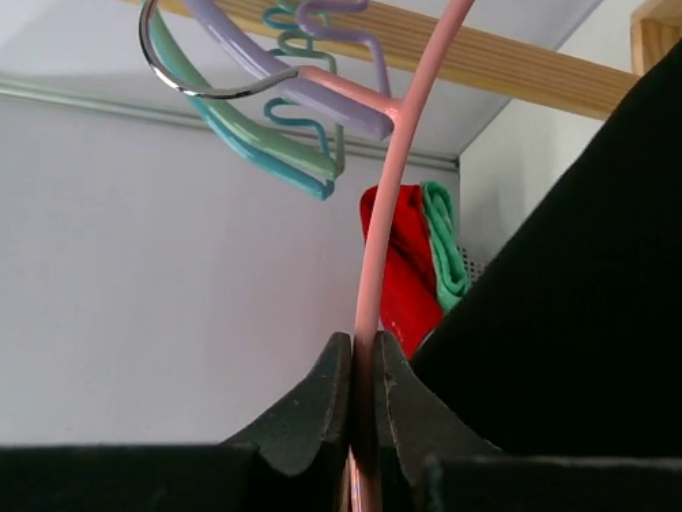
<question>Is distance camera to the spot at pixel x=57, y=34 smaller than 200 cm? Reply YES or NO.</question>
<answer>YES</answer>
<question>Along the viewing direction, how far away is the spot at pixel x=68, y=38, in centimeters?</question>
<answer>around 85.8 cm</answer>
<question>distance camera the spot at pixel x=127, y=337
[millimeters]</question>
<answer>around 921 mm</answer>
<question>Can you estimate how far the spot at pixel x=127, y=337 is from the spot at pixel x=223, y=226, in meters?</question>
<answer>around 0.255 m</answer>
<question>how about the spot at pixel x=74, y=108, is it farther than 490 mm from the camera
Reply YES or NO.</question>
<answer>YES</answer>
